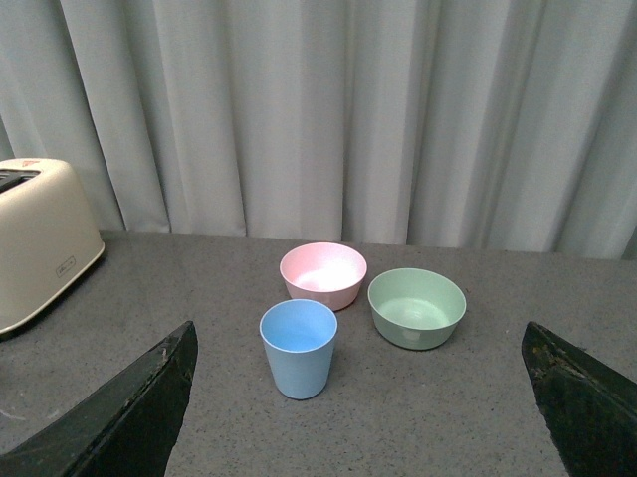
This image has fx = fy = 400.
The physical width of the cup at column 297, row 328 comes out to 2.6 inches.
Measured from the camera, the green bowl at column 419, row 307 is 21.0 inches away.
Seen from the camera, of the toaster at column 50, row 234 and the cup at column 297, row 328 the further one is the toaster.
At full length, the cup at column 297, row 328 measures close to 4.0 inches.
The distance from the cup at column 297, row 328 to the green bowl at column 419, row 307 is 7.3 inches.
